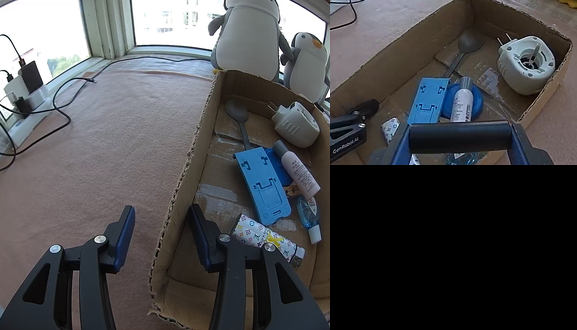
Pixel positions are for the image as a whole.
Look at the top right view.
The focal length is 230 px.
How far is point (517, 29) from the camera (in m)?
0.285
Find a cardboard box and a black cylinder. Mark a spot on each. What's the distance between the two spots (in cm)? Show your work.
Cardboard box: pixel (399, 42), depth ≈ 27.2 cm
Black cylinder: pixel (458, 139), depth ≈ 11.1 cm
Offset across the image ≈ 10.0 cm
Depth offset = 27.2 - 11.1 = 16.1 cm
Distance = √(offset across the image² + depth offset²) = √(10.0² + 16.1²) = 19.0 cm
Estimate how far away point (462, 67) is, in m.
0.299
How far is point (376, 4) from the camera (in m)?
0.448
